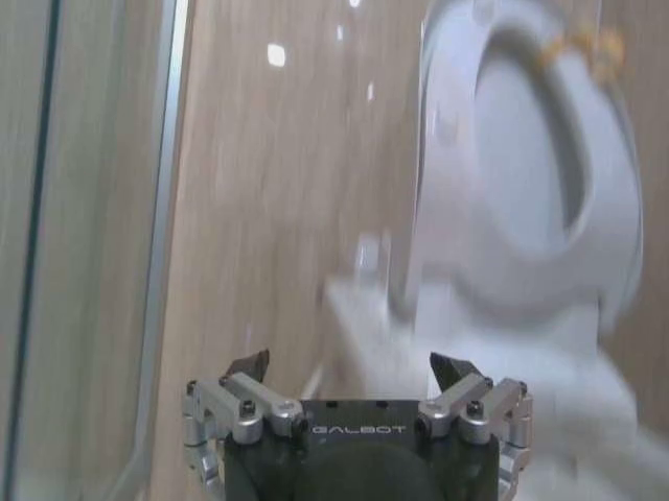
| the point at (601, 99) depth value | 56 centimetres |
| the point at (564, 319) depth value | 54 centimetres |
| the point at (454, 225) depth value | 48 centimetres |
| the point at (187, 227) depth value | 74 centimetres |
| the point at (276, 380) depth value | 78 centimetres |
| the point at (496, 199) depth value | 57 centimetres |
